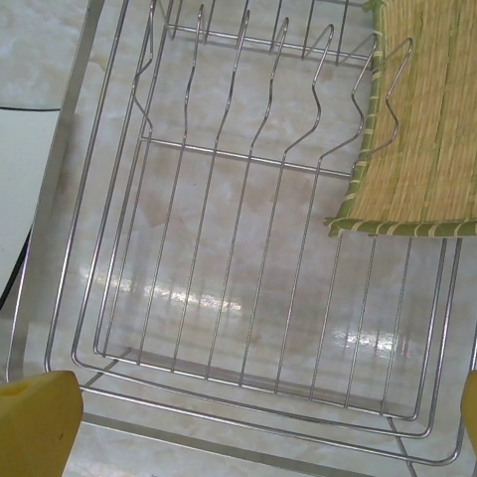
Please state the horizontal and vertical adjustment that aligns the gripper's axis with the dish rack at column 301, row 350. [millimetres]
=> 29 to the right; 168 down
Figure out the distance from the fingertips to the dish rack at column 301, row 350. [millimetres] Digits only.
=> 268
